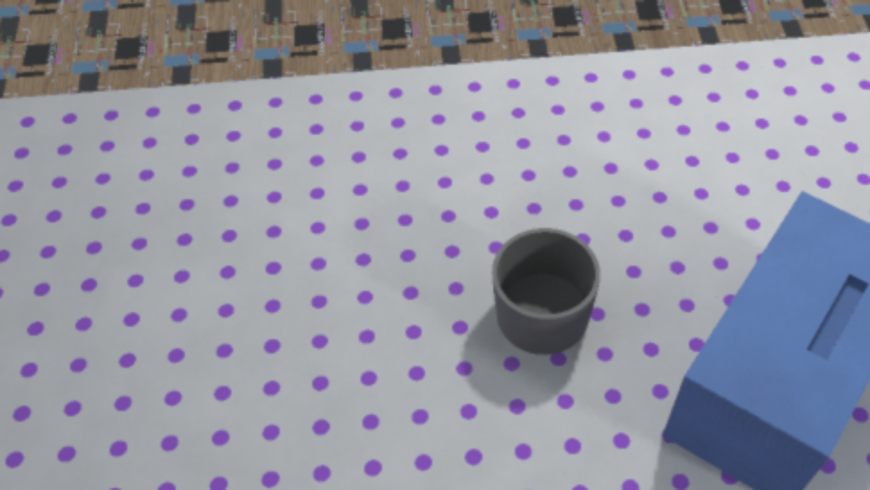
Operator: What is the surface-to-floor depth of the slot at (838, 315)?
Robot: 0.5 cm
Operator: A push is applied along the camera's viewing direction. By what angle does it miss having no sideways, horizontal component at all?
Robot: 35°
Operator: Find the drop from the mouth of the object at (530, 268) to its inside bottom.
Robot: 3.7 cm
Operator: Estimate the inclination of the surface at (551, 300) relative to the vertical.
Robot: 90°
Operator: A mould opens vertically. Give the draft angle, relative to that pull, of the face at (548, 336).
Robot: 3°
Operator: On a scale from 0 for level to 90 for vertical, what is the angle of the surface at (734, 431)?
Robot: 90°
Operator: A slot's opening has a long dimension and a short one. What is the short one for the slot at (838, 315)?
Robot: 1.0 cm
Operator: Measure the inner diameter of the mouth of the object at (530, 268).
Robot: 5.1 cm
